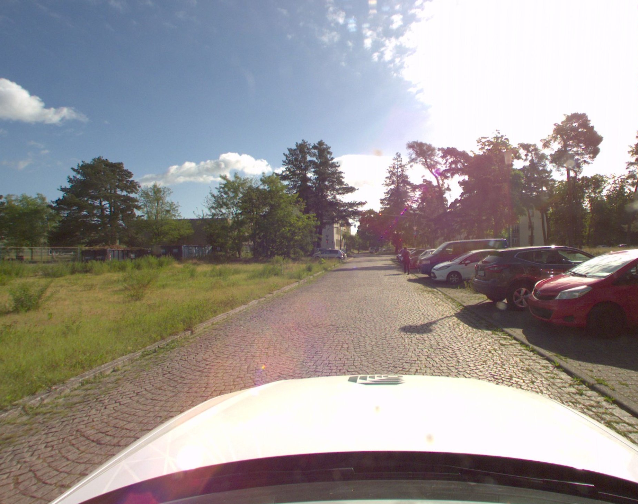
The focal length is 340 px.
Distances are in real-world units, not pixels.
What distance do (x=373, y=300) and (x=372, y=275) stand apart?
9017mm

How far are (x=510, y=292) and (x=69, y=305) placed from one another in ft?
40.5

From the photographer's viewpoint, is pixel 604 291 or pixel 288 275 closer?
pixel 604 291

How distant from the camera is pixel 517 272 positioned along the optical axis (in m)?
7.64

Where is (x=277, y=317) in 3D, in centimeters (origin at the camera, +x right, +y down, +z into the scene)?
(-87, 147, 799)

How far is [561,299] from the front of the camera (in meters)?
5.38

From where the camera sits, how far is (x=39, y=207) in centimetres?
7193

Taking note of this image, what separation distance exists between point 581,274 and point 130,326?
8.65 metres

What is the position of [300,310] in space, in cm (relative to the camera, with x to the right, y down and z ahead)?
(-41, 145, 864)

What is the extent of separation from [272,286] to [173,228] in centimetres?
6121

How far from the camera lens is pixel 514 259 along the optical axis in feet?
25.5

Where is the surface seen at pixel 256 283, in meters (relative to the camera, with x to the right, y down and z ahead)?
(-2.56, 1.32, 15.07)

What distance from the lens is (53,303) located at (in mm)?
11229

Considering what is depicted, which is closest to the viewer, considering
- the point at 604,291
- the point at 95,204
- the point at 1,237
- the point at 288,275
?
the point at 604,291

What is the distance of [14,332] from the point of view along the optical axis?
22.1ft

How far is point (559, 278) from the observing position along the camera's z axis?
591 cm

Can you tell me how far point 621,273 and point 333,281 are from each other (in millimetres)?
12174

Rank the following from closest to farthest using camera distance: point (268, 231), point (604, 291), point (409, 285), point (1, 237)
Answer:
point (604, 291) → point (409, 285) → point (268, 231) → point (1, 237)

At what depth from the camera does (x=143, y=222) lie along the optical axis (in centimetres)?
6509

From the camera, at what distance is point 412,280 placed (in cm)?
1636

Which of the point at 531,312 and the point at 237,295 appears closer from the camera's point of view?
the point at 531,312

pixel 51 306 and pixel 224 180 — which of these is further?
pixel 224 180

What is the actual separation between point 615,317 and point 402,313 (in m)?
4.01
